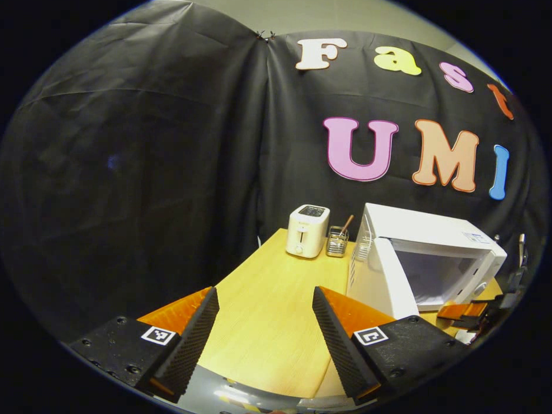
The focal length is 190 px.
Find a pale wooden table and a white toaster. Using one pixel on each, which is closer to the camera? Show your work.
Pale wooden table: pixel (268, 309), depth ≈ 38.8 cm
White toaster: pixel (307, 230), depth ≈ 59.2 cm
Compare the depths: 38.8 < 59.2
Answer: pale wooden table
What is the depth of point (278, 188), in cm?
86.5
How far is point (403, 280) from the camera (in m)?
0.171
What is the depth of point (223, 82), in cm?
55.7
